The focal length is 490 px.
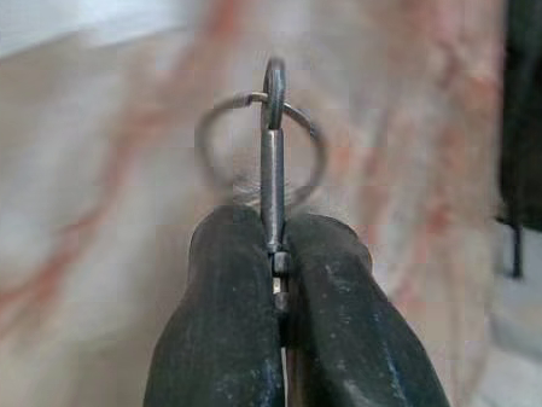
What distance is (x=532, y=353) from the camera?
3.263 ft

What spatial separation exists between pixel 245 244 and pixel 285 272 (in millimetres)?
10

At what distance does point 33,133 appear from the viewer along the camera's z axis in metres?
0.128

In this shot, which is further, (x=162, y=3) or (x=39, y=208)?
(x=162, y=3)

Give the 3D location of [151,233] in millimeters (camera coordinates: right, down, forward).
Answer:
(-42, 11, 168)

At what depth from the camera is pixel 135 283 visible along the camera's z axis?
16.6 centimetres

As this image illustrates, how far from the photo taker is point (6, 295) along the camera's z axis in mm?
130

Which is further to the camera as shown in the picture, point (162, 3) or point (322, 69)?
point (322, 69)

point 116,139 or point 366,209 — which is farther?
point 366,209

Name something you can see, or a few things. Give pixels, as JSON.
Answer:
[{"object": "key ring", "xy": [263, 146]}]

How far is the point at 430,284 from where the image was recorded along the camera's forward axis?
0.428 metres

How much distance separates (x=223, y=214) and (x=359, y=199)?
0.210 m

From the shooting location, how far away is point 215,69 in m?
0.180

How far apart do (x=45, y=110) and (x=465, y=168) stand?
40.3 centimetres

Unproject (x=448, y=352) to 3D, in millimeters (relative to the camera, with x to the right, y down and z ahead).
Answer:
(184, 155, 520)

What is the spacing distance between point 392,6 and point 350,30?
0.052 metres

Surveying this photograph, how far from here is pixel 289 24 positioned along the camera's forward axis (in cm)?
21.1

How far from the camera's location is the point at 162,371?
60 millimetres
